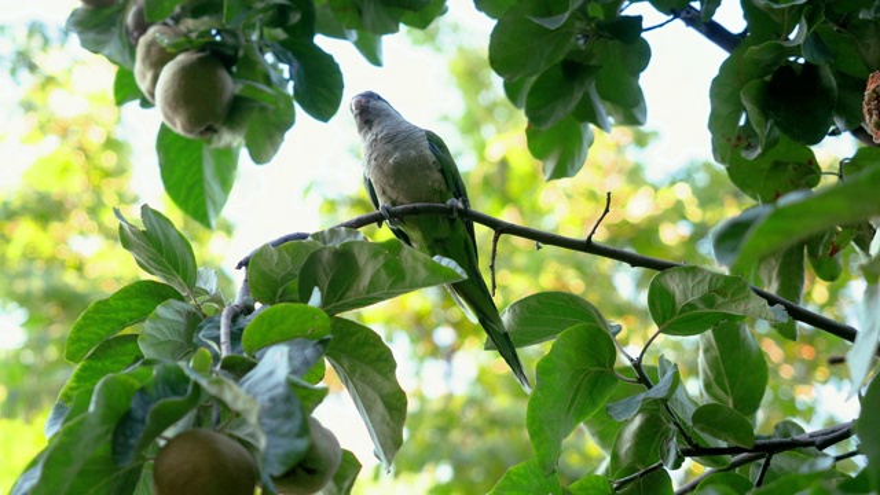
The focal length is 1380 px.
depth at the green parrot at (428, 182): 125 centimeters.
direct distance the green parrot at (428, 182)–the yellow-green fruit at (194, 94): 31 centimeters.
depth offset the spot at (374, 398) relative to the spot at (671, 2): -22 centimeters.
